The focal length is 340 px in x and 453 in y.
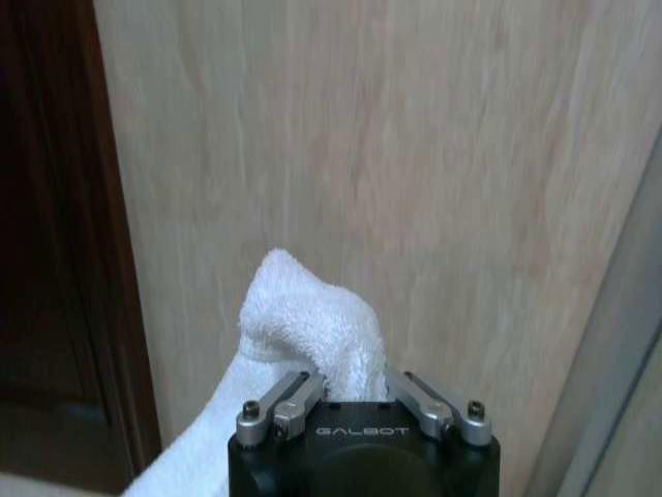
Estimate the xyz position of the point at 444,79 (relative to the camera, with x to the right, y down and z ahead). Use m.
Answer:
(0.102, -0.121, 0.306)

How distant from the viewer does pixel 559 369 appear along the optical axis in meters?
0.386

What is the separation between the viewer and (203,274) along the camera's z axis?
0.411m

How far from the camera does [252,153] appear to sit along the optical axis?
0.353 m

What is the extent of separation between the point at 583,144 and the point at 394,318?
22.5 cm

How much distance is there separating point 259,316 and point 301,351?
2.8cm

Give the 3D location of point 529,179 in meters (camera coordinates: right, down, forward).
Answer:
(0.192, -0.055, 0.324)

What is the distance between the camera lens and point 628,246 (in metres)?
0.320

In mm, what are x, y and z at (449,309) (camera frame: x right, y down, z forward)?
(133, 46, 380)

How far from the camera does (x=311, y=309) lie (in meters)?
0.179

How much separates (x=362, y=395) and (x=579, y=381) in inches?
13.36

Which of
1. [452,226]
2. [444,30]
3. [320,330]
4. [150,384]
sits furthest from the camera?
[150,384]

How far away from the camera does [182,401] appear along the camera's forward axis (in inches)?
18.95

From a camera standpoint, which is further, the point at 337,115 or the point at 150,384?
the point at 150,384

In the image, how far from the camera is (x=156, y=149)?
366mm

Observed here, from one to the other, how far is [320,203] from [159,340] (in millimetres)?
275

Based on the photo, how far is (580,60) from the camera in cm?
28.6

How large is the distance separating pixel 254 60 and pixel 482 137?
0.739ft

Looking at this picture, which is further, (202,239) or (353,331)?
(202,239)

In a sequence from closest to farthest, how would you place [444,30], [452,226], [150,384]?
1. [444,30]
2. [452,226]
3. [150,384]

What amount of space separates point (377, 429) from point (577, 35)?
12.09 inches

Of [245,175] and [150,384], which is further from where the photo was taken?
[150,384]

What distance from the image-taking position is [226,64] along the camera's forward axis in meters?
0.327
